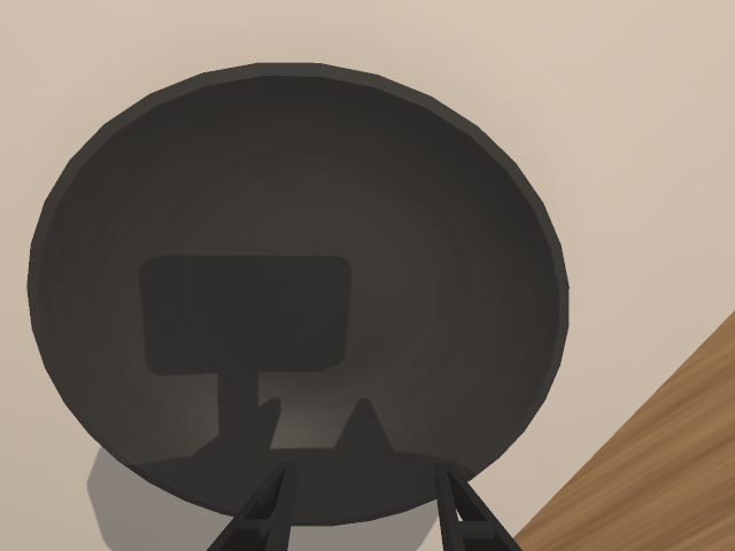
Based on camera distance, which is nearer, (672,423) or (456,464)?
(456,464)

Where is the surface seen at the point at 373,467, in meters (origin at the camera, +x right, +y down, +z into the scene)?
(0.002, 0.076, 0.196)

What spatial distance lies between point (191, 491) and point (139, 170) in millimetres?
117

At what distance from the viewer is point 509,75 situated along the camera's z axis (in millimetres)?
156

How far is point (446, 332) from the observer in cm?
18.7

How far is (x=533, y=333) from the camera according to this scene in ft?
0.536

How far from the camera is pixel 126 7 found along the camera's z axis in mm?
145

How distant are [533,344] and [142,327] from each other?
13.6 centimetres

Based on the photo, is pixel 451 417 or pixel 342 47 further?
pixel 451 417

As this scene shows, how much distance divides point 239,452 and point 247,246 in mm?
83

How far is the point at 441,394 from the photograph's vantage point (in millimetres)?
191

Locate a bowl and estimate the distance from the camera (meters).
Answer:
[298,290], 0.182 meters

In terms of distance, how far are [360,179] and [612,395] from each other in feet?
0.474

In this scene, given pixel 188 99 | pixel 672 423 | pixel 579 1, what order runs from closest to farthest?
pixel 188 99 < pixel 579 1 < pixel 672 423

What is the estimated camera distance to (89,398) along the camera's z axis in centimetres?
16.6

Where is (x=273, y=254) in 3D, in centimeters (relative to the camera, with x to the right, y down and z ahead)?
(-3.3, -0.8, 17.6)

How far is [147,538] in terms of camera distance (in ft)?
0.803

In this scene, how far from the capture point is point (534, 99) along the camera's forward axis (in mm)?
159
